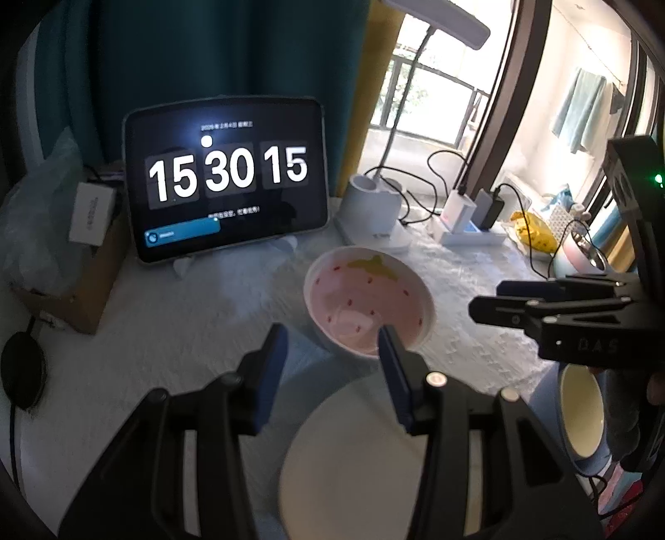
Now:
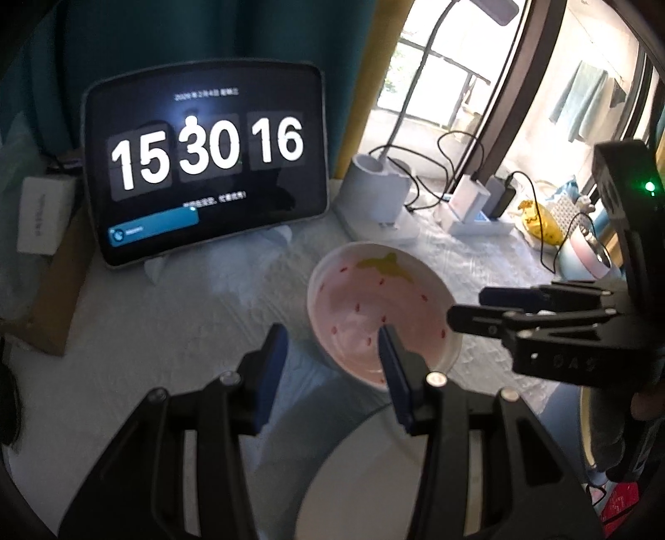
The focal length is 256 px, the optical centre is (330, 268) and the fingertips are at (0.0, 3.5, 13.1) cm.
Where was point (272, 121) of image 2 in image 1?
[281, 149]
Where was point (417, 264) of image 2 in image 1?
[401, 266]
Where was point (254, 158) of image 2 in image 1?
[266, 179]
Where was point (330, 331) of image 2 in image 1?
[325, 319]
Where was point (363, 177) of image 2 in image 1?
[359, 195]
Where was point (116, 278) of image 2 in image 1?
[148, 272]
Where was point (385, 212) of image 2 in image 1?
[379, 225]
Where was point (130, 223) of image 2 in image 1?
[163, 228]
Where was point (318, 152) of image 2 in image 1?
[319, 175]
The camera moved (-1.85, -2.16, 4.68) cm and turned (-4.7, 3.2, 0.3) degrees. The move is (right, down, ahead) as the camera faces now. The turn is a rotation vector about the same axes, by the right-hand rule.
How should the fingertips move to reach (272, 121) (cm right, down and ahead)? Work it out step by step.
Match in image 1: (281, 149)
Lens distortion: too large to triangulate
Estimated depth ≈ 21.4 cm
Right of the camera ≈ -5.6 cm
Down from the camera ≈ -14.3 cm
From the fingertips = (right, down, depth) − fingertips = (-5.6, -14.3, 21.4) − (0.0, 3.5, 13.1) = (-5.6, -17.8, 8.3) cm
If I closed now, would that point be between the fingertips? no
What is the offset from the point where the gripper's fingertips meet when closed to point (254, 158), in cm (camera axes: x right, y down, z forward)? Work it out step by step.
Match in image 1: (266, 179)
Lens distortion: too large to triangulate
Estimated depth ≈ 21.9 cm
Right of the camera ≈ -7.2 cm
Down from the camera ≈ -10.4 cm
From the fingertips = (right, down, depth) − fingertips = (-7.2, -10.4, 21.9) − (0.0, 3.5, 13.1) = (-7.2, -13.9, 8.8) cm
If I closed now, would that point be between the fingertips? no
